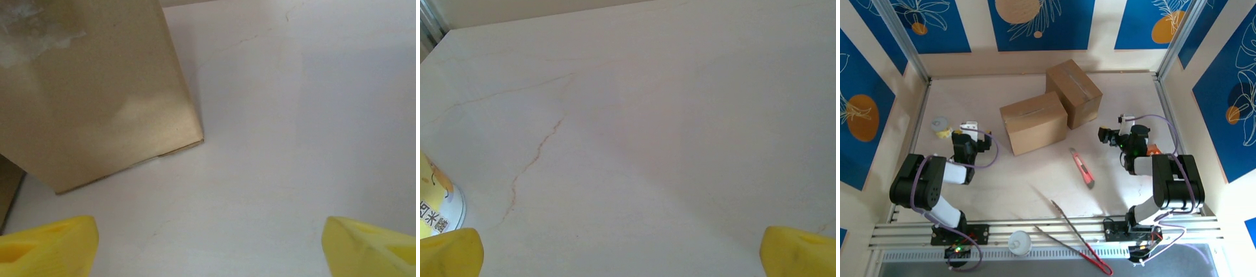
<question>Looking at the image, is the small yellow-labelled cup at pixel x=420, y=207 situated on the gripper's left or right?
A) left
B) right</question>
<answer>A</answer>
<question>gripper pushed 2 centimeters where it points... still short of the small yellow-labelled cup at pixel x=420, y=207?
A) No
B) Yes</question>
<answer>B</answer>
